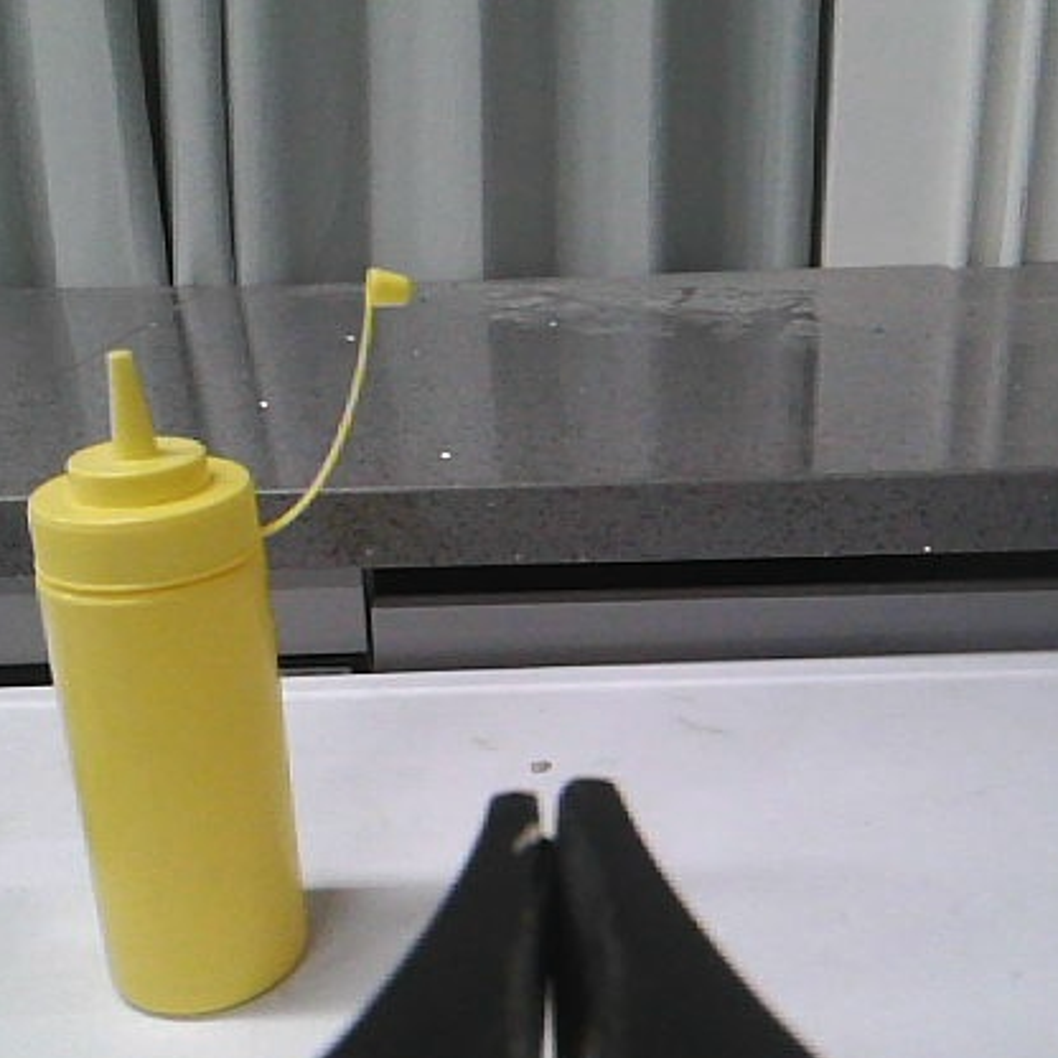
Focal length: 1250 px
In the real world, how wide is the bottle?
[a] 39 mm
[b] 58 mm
b

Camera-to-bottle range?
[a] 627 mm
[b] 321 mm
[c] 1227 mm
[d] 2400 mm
b

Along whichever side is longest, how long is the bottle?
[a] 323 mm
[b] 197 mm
b

